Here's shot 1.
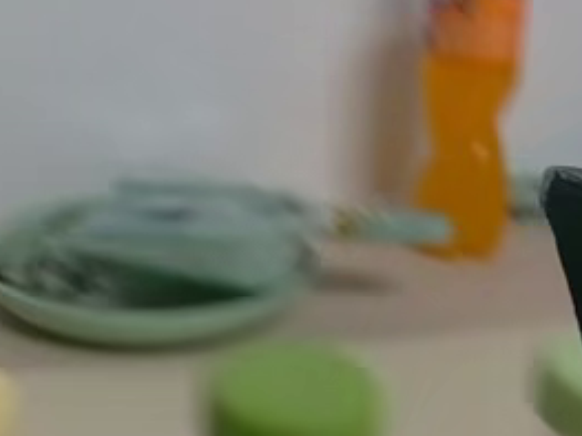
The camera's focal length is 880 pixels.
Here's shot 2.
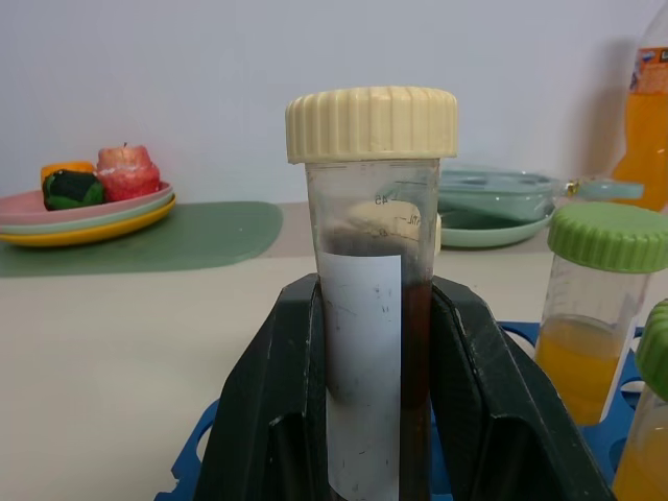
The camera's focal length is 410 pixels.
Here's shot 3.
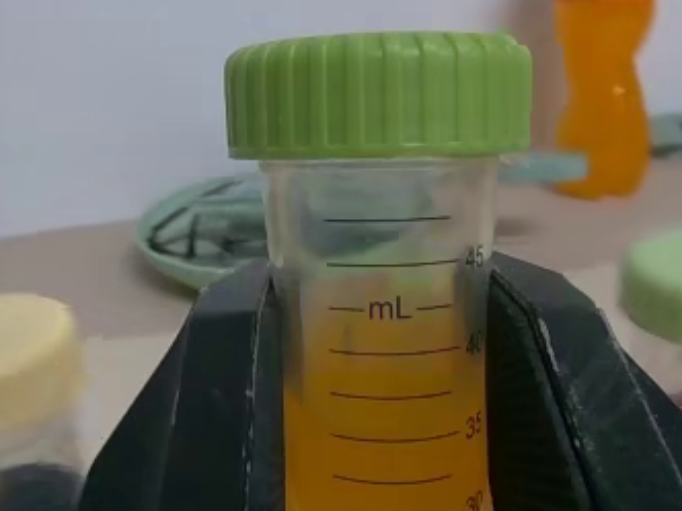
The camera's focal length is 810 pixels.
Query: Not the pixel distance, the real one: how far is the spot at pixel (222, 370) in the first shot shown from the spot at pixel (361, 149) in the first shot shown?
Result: 19.1 inches
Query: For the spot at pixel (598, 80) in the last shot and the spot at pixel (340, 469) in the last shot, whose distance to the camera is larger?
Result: The spot at pixel (598, 80) in the last shot
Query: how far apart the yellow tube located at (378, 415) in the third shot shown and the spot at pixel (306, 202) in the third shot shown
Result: 1.0 inches
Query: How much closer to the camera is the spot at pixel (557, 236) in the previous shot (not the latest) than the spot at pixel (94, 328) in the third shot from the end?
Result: 12.0 inches
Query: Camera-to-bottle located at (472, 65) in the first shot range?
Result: 22.4 inches
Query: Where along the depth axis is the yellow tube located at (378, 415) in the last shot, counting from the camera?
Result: 3.6 inches
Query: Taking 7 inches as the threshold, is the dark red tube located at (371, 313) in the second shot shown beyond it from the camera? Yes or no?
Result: No
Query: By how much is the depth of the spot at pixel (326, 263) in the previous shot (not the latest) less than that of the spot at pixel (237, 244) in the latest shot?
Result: 14.8 inches
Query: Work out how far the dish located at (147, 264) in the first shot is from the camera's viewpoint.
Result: 17.9 inches
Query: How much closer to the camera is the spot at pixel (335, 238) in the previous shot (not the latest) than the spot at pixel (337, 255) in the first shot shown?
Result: 18.7 inches
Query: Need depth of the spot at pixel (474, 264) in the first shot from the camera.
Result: 23.7 inches
